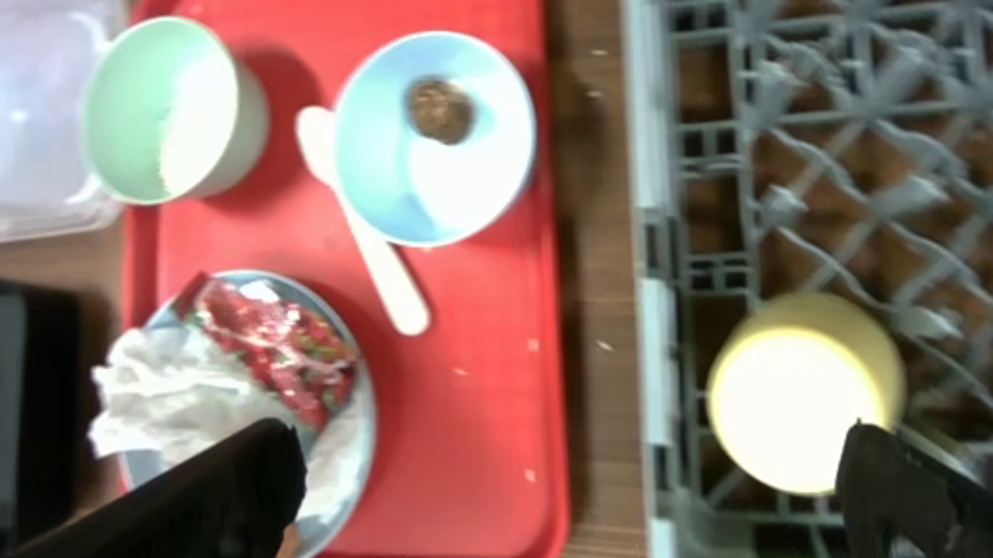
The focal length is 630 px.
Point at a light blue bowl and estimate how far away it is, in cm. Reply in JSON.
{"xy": [431, 188], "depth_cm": 38.4}
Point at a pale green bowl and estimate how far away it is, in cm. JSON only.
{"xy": [170, 68], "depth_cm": 41.6}
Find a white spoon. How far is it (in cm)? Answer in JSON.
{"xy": [315, 118], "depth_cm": 39.9}
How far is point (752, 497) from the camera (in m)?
0.319
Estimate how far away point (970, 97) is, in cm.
30.6
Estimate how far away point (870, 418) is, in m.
0.208
